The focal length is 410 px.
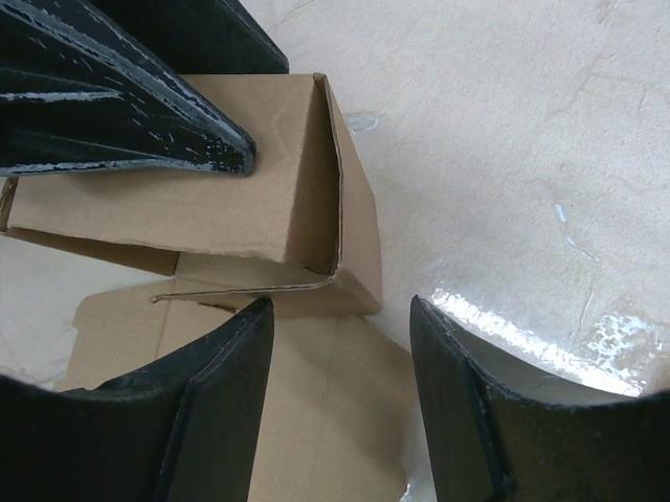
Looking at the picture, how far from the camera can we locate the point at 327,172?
0.134 m

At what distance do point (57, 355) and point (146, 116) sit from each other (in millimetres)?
207

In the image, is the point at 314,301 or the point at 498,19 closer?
the point at 314,301

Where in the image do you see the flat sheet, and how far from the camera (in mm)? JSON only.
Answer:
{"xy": [326, 419], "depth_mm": 197}

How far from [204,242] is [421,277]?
115 mm

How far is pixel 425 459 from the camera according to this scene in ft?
0.601

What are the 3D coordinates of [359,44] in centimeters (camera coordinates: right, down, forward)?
(1.0, -12.5, 24.1)

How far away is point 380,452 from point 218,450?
12.1 centimetres

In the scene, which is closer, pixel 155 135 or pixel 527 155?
pixel 155 135

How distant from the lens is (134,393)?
64 mm

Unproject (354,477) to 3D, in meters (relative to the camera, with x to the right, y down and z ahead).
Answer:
(0.005, 0.102, 0.189)

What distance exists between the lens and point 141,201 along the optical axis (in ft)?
0.416

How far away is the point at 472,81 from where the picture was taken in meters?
0.218

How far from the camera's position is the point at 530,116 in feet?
0.677

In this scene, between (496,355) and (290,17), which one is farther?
(290,17)

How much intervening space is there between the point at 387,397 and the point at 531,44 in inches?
7.72

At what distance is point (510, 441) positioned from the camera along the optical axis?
0.061 meters

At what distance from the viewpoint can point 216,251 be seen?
0.118 m
